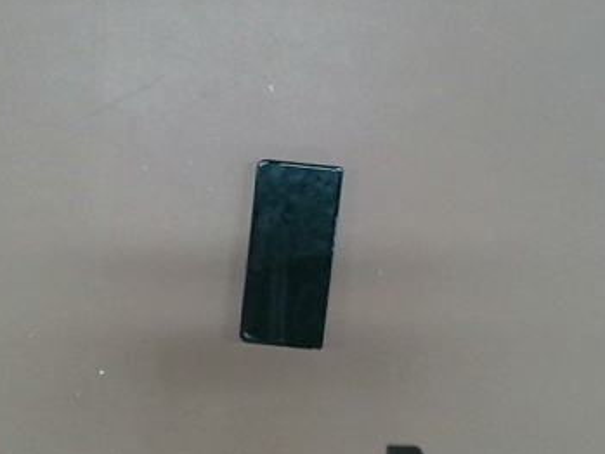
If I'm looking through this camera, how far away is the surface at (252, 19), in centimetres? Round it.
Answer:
The surface at (252, 19) is at a depth of 54 cm.
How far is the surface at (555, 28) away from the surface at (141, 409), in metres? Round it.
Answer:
The real-world distance between the surface at (555, 28) and the surface at (141, 409) is approximately 0.48 m.
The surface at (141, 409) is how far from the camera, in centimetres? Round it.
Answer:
The distance from the camera to the surface at (141, 409) is 58 cm.
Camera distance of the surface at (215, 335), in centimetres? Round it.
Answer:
The camera sees the surface at (215, 335) at a depth of 58 cm.
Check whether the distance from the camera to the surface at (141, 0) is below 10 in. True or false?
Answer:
false
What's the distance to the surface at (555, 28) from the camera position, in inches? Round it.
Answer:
Relative to the camera, the surface at (555, 28) sits at a depth of 22 in.
